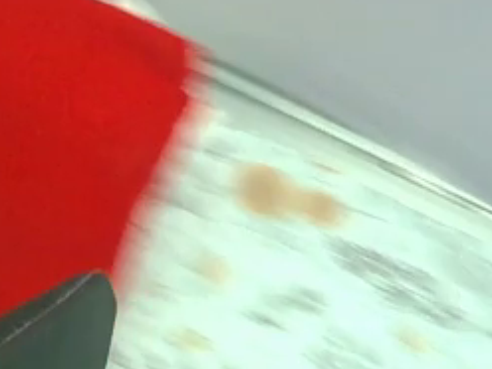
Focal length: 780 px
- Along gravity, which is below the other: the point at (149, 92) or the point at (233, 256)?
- the point at (233, 256)
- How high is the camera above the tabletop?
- 43.9 centimeters
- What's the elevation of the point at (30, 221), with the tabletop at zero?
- 5.6 centimeters
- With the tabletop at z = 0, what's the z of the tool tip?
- 30.6 centimeters
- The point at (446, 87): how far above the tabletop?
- 7.8 centimeters
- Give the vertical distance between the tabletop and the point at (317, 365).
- 0.0 centimeters
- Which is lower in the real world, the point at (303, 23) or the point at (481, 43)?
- the point at (303, 23)
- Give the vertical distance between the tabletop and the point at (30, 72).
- 7.0 centimeters
